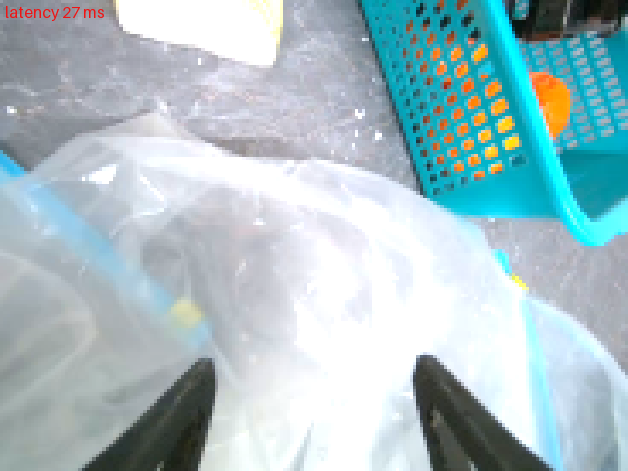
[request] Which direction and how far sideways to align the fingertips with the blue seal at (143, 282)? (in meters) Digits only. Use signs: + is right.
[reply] -0.087
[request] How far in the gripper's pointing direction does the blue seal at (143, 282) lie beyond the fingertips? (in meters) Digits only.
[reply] 0.046
